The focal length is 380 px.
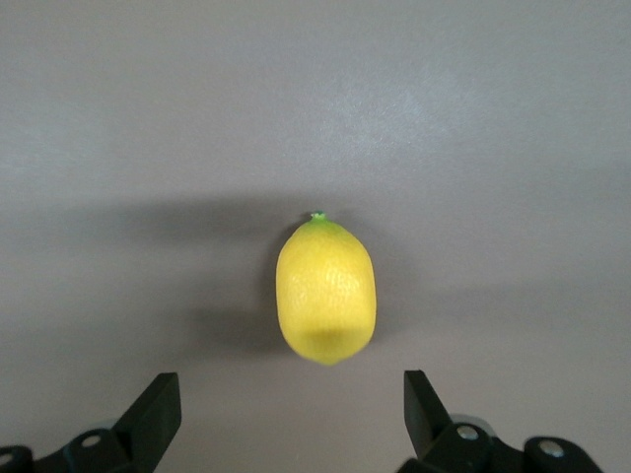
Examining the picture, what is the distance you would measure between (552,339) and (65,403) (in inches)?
14.15

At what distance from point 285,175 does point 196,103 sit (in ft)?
0.23

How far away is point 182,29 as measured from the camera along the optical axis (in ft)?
0.76

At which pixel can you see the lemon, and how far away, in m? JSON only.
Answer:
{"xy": [326, 292], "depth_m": 0.210}

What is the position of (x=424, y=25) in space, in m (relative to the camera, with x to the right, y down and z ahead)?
(0.065, -0.130, 0.231)

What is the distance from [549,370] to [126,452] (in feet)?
0.92

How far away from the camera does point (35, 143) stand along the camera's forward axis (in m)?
0.24

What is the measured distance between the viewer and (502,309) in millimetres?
266

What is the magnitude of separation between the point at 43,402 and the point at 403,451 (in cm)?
27.2

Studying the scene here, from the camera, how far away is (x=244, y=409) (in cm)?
28.2

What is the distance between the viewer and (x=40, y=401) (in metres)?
0.28

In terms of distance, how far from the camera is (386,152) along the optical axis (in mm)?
246

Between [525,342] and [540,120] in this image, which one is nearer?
[540,120]

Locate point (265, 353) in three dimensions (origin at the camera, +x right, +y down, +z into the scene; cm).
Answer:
(-3.7, 8.3, 27.3)

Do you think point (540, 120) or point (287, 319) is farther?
point (540, 120)

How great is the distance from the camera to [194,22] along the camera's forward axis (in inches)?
9.08

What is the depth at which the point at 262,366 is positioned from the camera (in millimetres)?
275

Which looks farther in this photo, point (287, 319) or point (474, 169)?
point (474, 169)
